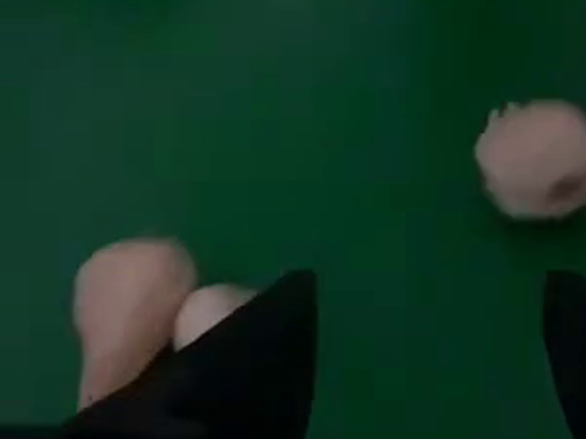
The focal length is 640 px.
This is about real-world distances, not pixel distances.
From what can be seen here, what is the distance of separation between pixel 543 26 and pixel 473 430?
0.672 feet

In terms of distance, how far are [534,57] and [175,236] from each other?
18.8 centimetres

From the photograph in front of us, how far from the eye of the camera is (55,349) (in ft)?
0.879

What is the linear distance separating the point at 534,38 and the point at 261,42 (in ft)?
0.471

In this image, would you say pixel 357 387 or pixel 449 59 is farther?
pixel 449 59

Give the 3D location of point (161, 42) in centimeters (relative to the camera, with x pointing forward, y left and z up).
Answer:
(36.3, 7.2, 9.9)

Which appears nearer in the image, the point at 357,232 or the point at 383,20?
the point at 357,232

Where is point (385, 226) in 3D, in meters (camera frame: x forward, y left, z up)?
(0.262, -0.039, -0.003)

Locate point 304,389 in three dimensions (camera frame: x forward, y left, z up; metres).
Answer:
(0.098, -0.002, -0.026)

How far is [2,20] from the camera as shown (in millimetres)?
408

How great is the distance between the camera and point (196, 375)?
2.80 inches

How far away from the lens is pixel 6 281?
294 millimetres

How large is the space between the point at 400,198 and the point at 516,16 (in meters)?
0.127

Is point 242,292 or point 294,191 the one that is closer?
point 242,292

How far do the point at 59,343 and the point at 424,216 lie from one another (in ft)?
0.510

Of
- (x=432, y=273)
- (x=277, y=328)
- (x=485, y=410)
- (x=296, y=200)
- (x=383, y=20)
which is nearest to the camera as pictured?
(x=277, y=328)

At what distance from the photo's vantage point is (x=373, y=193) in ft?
0.896

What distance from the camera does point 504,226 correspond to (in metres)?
0.248

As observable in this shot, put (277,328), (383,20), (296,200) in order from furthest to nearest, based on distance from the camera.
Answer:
1. (383,20)
2. (296,200)
3. (277,328)

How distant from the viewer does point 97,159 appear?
1.057ft

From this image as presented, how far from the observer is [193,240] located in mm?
282

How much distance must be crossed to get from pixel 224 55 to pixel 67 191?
0.346 ft

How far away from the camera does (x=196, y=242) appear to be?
281 mm
